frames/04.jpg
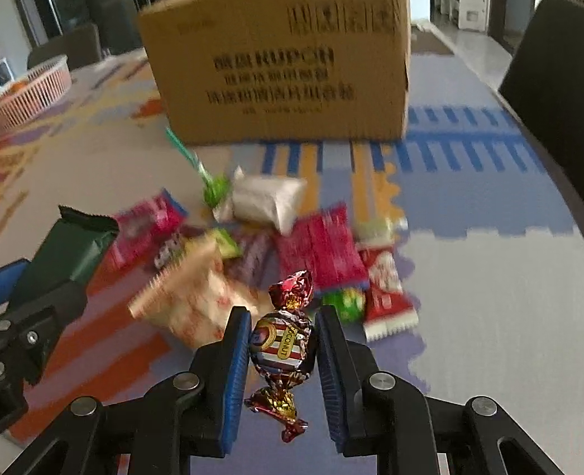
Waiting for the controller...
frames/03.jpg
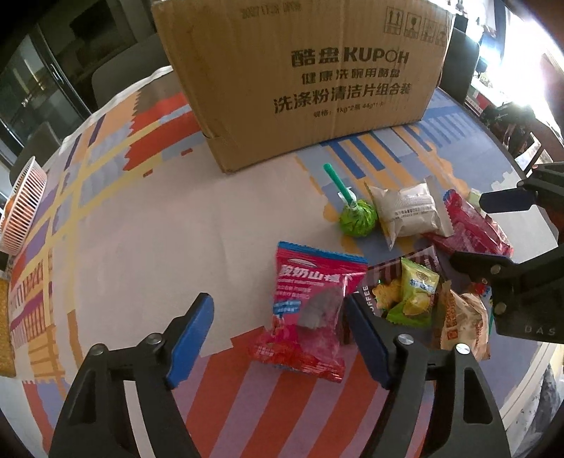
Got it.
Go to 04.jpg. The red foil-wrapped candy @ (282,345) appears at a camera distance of 10.6 centimetres.
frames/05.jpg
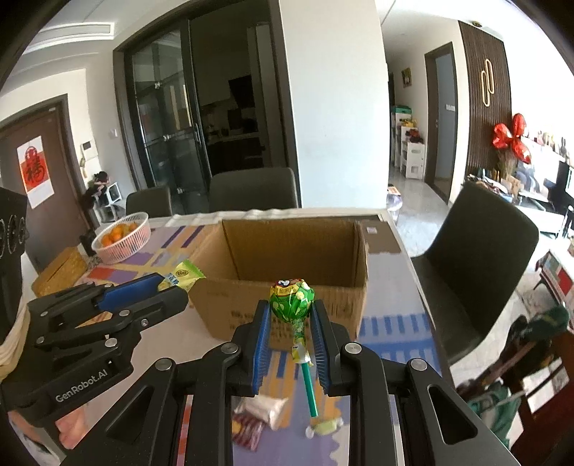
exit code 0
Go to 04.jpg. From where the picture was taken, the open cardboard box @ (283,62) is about 26.0 centimetres away.
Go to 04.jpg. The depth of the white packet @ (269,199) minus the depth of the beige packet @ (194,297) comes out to 6.1 centimetres.
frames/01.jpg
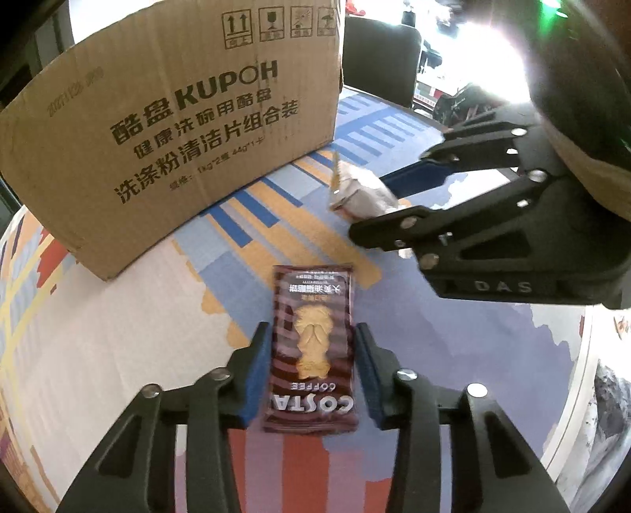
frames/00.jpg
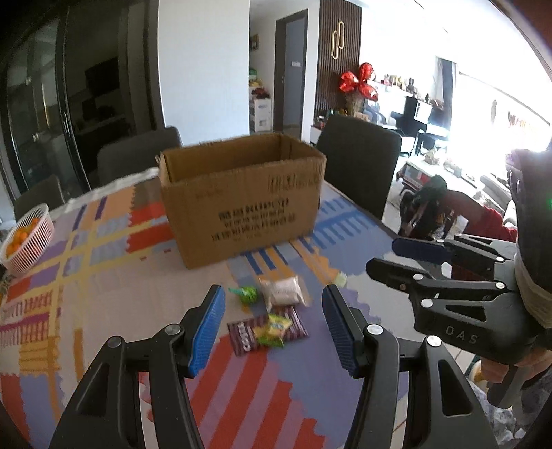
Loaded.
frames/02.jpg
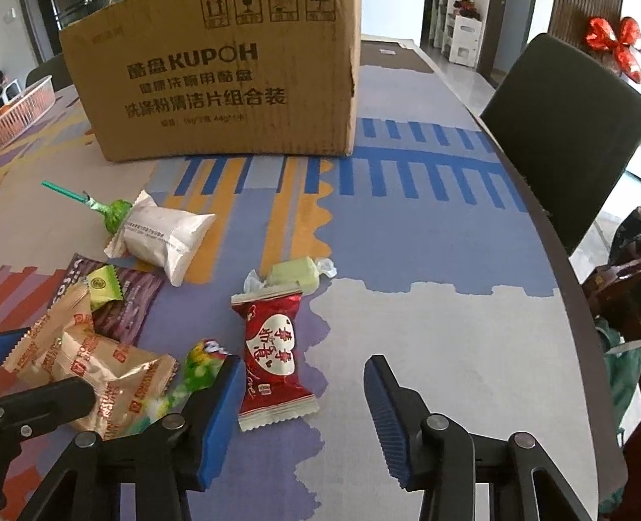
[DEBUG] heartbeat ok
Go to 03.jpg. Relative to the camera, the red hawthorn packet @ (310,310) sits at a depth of 10.8 centimetres.
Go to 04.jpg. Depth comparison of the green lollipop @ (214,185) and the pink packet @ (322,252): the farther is the green lollipop.
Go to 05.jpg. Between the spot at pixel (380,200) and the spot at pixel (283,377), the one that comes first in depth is the spot at pixel (283,377).
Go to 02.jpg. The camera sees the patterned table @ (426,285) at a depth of 16.8 centimetres.
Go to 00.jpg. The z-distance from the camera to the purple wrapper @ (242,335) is 24.3 centimetres.
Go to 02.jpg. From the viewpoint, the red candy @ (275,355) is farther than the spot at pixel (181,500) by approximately 7.6 centimetres.
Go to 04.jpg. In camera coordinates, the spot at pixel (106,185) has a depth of 32.9 centimetres.
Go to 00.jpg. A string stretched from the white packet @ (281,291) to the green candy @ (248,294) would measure 4.3 centimetres.
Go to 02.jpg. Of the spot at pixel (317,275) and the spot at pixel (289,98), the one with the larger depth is the spot at pixel (289,98).
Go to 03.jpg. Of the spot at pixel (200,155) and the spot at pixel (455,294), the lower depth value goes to the spot at pixel (455,294).
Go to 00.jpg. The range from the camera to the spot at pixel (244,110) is 133.2 centimetres.
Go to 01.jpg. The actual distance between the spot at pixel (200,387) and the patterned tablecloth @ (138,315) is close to 10.1 centimetres.
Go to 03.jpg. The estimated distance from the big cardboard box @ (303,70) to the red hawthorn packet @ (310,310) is 14.7 centimetres.
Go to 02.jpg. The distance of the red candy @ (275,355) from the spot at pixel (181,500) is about 7.8 centimetres.
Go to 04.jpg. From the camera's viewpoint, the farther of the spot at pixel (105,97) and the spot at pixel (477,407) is the spot at pixel (105,97).
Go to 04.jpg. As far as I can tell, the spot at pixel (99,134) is 41.6 centimetres from the camera.
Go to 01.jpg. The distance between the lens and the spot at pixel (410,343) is 12.6 centimetres.
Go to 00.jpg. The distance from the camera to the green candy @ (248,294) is 27.1 centimetres.
